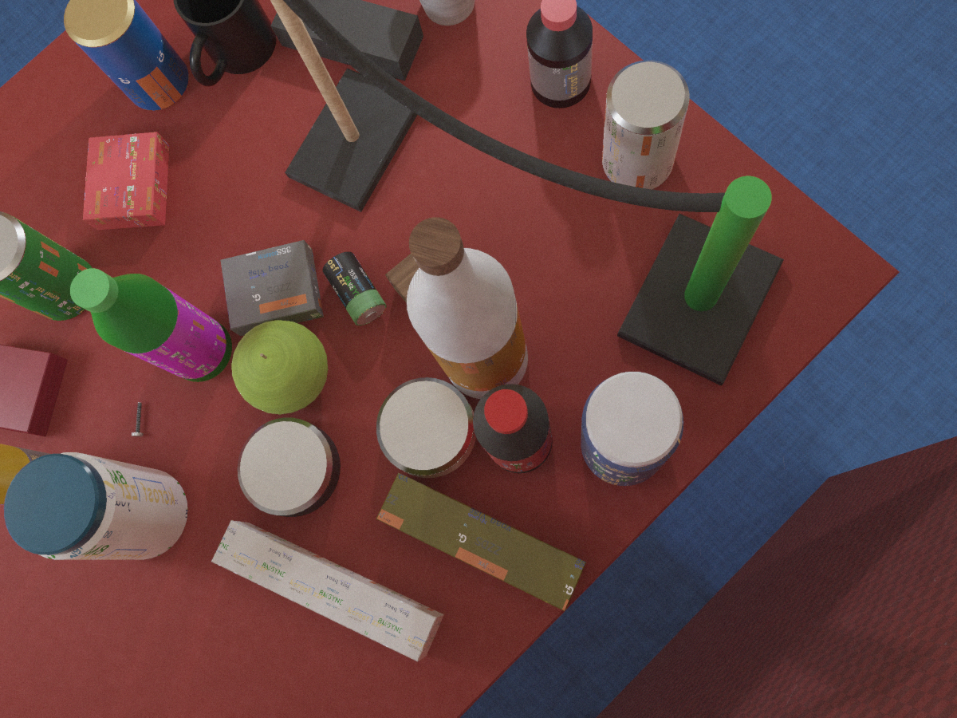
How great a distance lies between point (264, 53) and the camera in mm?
876

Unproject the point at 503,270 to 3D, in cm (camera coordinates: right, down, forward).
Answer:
(1.8, -6.1, 61.1)

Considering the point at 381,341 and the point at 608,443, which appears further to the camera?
the point at 381,341

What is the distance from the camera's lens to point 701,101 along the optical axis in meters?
1.609

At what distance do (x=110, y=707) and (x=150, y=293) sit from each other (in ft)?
1.209

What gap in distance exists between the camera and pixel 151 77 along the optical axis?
83.6 centimetres

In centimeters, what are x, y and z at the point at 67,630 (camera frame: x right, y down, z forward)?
(-36.6, 24.2, 78.1)

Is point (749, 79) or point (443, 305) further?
point (749, 79)

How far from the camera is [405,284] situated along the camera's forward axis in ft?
2.530

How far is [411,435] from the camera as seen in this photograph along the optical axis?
75.1 cm

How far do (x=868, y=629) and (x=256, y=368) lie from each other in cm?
53.4

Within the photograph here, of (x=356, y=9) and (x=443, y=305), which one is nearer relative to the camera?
(x=443, y=305)

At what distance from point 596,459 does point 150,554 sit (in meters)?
0.398

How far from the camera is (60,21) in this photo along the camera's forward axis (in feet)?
5.901

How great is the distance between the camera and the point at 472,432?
0.749 m

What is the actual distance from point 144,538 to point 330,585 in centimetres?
15.8

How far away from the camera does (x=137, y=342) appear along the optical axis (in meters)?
0.684
